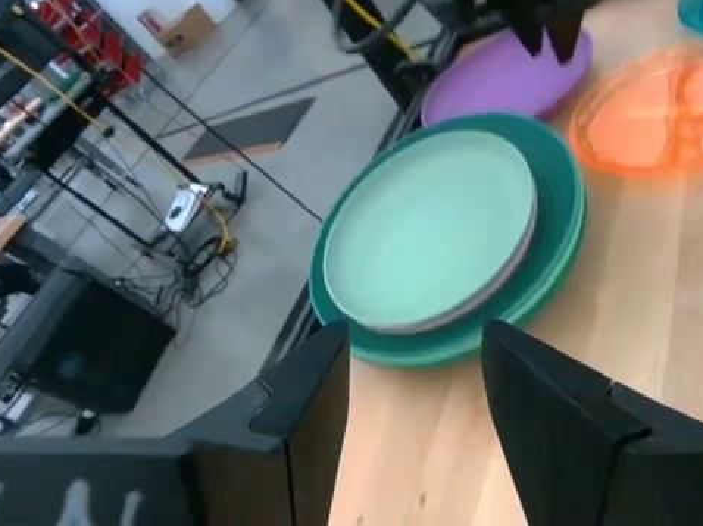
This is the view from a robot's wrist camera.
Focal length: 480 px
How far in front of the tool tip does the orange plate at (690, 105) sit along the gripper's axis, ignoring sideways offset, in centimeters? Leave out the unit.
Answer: 32.3
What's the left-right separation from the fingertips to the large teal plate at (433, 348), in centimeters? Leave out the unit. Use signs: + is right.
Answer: +3.2
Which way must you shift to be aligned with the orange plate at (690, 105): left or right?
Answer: right
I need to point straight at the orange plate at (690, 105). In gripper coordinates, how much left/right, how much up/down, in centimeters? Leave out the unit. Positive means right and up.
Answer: (+25.5, +4.7)
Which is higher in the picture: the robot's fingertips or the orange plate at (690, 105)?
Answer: The orange plate at (690, 105).
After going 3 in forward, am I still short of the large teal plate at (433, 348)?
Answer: Yes.
